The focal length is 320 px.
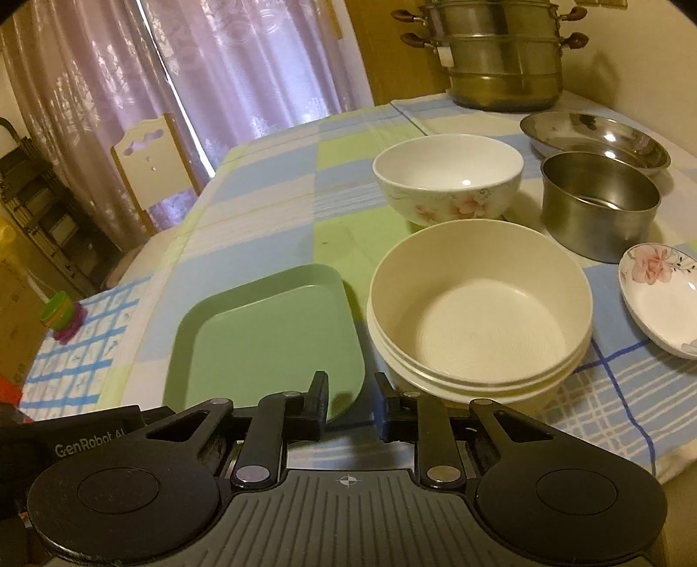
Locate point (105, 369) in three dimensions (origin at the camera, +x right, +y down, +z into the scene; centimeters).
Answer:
(-66.6, 18.9, 70.0)

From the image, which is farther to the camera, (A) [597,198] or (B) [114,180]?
(B) [114,180]

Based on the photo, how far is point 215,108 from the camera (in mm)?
1349

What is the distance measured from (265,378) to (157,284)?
0.231 metres

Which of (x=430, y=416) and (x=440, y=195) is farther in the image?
(x=440, y=195)

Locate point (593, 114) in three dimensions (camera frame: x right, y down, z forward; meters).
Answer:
(0.488, -0.369, 0.425)

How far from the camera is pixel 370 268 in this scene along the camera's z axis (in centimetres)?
25.9

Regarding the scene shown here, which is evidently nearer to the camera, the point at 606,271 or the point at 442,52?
the point at 606,271

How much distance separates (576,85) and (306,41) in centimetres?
119.9

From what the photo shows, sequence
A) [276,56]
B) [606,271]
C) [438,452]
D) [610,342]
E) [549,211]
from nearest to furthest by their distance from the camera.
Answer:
[438,452] → [610,342] → [606,271] → [549,211] → [276,56]

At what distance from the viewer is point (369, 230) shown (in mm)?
299

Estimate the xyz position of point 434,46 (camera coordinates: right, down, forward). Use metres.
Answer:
(0.169, -0.492, 0.471)

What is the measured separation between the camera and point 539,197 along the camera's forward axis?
0.273 metres

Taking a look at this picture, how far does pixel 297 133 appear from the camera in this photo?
2.106ft

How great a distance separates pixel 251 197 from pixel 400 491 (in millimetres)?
447

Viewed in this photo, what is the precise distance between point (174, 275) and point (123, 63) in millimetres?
1674

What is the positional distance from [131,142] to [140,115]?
0.281m

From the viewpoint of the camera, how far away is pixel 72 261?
1.511 meters

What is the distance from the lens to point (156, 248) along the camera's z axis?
1.267m

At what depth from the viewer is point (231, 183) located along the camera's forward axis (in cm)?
51.1

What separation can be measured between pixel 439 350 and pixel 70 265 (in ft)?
7.174

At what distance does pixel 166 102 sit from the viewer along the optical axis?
4.044 feet

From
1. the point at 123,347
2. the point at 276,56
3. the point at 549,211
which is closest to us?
the point at 549,211
